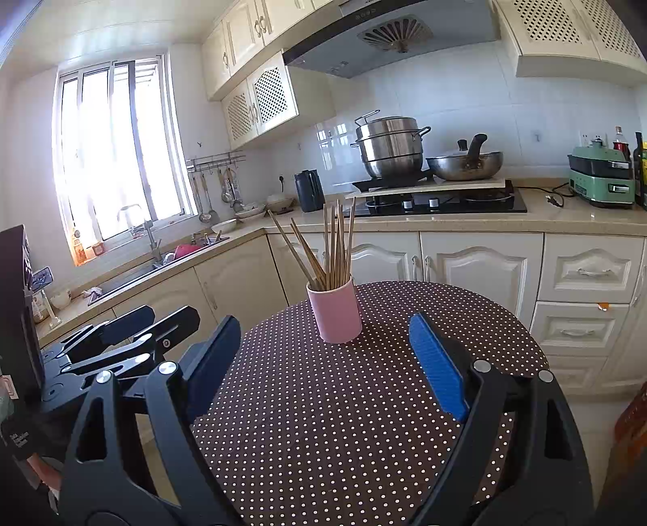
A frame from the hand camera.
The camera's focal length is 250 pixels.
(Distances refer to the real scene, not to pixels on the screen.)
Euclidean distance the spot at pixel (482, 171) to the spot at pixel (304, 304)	28 in.
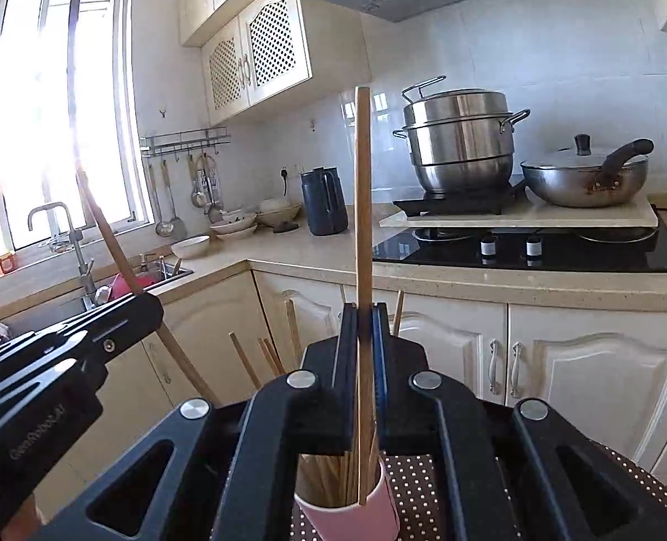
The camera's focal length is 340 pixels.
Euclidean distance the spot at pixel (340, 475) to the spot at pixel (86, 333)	10 in.
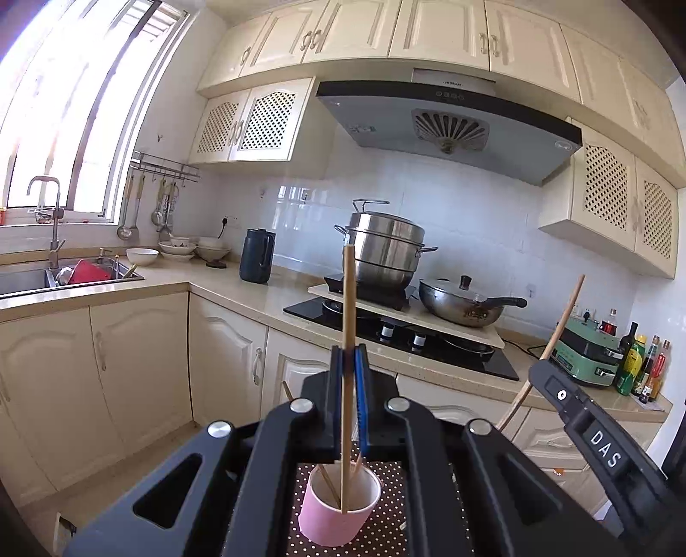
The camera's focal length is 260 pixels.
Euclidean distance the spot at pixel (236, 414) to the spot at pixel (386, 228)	36 in.
